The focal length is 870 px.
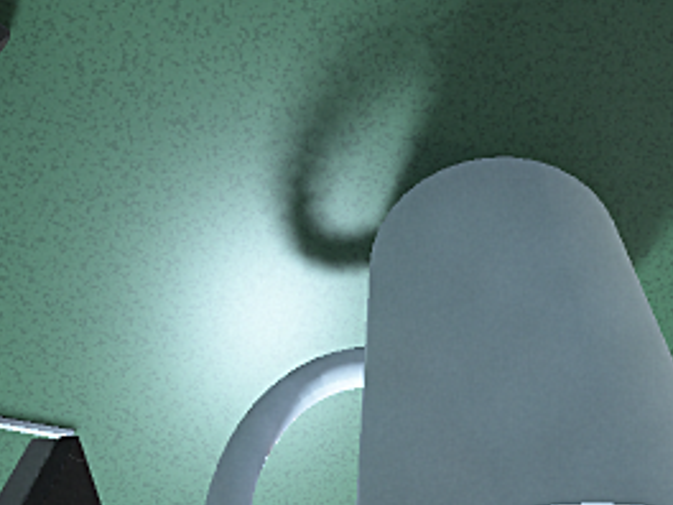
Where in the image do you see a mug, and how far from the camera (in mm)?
(495, 439), 136 mm

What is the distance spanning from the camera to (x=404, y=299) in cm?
18.6

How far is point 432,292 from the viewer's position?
17.9 cm

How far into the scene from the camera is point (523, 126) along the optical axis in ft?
0.700

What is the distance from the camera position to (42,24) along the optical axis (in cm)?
20.9

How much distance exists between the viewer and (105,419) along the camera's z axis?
27.1cm
